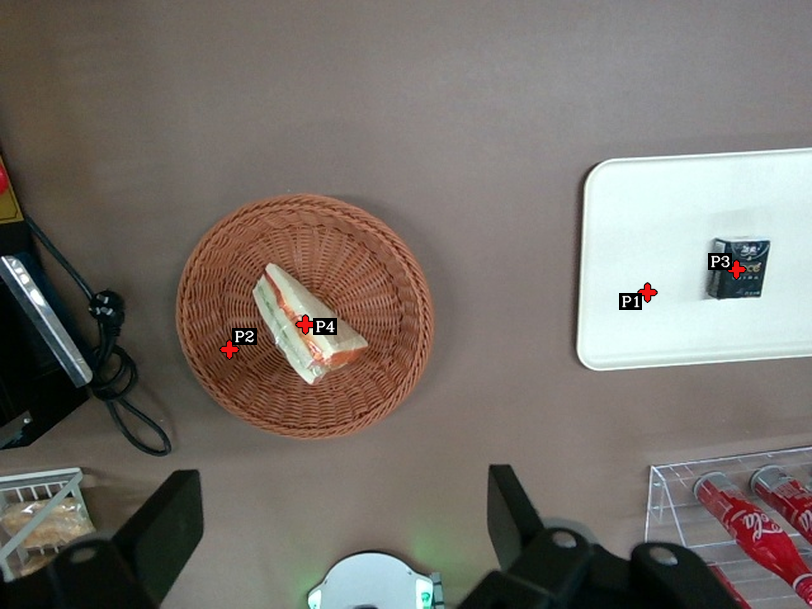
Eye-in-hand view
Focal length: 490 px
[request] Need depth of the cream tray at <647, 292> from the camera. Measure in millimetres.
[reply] 616mm.
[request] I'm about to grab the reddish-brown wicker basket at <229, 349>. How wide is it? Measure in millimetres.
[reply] 291mm.
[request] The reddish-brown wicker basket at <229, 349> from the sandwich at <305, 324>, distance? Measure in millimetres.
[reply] 149mm.
